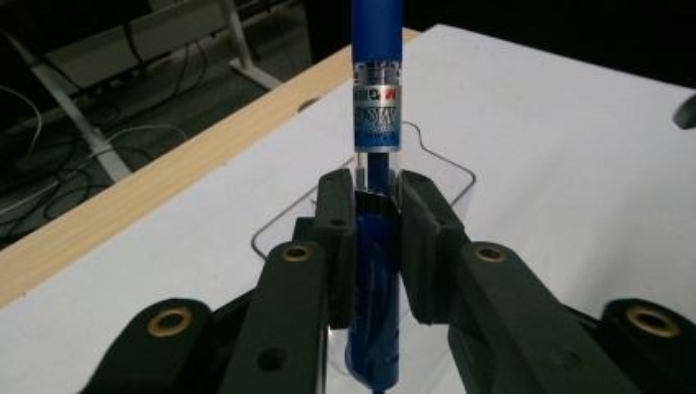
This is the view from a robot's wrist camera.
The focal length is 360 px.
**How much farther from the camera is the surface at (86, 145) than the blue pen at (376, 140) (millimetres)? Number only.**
1322

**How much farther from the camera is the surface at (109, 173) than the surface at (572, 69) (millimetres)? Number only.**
848

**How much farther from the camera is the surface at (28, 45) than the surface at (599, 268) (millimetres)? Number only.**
823

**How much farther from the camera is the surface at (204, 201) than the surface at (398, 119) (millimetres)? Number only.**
247

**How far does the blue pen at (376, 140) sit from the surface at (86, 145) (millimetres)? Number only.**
1705

